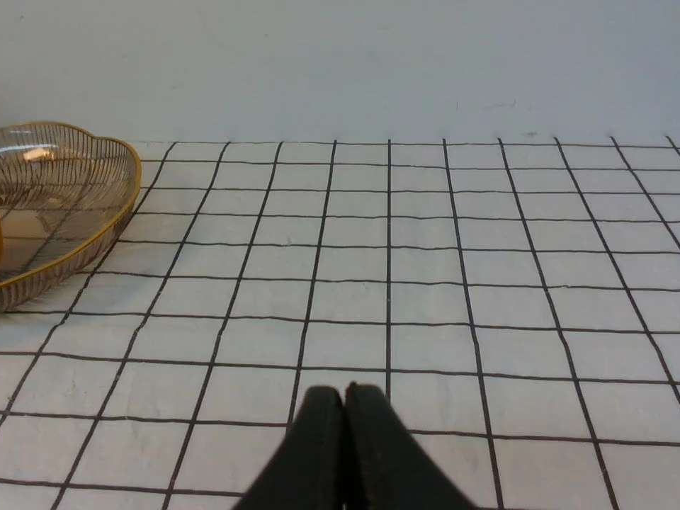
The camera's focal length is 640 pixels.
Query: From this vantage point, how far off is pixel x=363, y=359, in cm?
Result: 34.3 cm
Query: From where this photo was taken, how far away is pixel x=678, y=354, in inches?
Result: 13.2 in
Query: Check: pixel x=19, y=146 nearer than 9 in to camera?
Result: no
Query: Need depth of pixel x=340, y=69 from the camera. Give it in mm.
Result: 538 mm
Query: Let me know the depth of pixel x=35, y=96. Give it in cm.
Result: 57.2 cm
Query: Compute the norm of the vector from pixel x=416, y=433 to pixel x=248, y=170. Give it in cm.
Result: 30.1 cm
